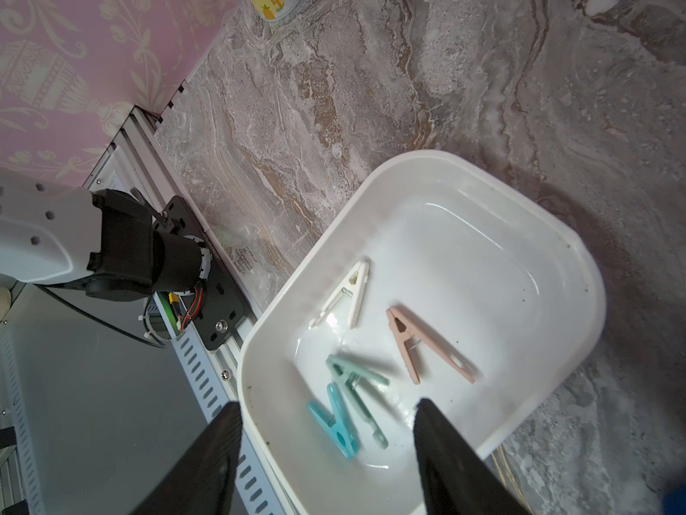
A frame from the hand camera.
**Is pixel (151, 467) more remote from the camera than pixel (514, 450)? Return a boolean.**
True

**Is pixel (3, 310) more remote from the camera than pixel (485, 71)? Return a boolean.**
True

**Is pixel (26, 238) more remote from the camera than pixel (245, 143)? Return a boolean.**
False

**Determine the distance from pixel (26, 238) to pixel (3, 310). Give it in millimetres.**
573

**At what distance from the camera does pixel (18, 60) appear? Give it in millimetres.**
343

